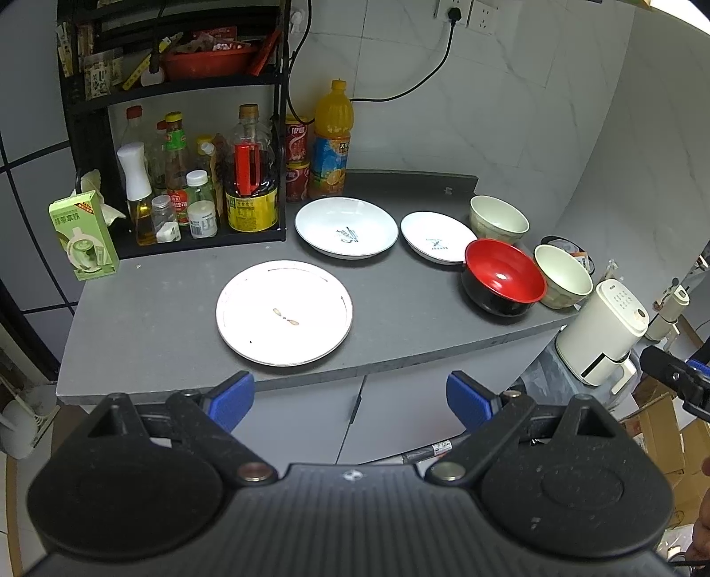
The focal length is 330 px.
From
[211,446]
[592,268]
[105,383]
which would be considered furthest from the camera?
[592,268]

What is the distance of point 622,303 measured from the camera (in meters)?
0.655

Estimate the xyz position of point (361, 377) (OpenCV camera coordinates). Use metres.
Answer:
(0.016, 0.124, 0.496)

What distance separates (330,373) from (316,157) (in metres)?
0.450

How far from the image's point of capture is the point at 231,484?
5.6 cm

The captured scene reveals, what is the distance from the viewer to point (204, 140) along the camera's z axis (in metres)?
0.493

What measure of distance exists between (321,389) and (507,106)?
852 mm

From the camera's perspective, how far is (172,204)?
1.685 ft

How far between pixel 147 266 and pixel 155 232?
0.214 feet

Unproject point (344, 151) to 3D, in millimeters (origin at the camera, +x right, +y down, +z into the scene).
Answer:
(-14, -303, 642)

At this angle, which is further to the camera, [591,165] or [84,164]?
[591,165]

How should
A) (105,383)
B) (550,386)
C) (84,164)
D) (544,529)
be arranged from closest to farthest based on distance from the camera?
(544,529)
(105,383)
(84,164)
(550,386)

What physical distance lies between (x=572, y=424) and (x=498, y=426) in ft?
0.077

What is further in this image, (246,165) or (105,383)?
(246,165)

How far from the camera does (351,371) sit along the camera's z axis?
45.2 centimetres

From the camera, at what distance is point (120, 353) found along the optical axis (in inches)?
15.44

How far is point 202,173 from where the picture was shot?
0.502 meters

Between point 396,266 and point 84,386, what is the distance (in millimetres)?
566

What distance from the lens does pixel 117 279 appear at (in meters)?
0.486

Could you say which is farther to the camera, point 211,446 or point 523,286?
point 523,286

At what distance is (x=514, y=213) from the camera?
2.336 ft

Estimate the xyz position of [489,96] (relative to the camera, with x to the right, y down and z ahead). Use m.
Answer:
(0.362, -0.523, 0.695)

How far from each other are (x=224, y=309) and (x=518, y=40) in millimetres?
920
